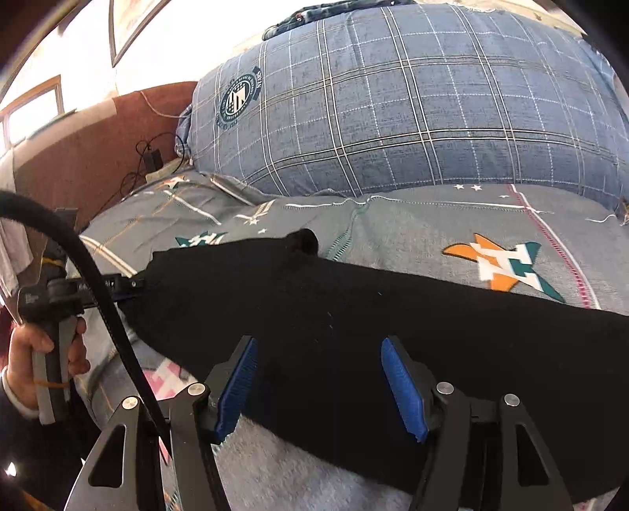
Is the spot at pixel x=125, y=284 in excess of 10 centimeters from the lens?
yes
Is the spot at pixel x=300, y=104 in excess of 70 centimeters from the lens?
no
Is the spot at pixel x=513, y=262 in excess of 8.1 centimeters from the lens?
yes
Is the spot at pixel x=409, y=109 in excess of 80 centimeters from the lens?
no
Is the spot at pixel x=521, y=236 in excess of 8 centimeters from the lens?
yes
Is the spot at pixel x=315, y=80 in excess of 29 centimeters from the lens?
yes
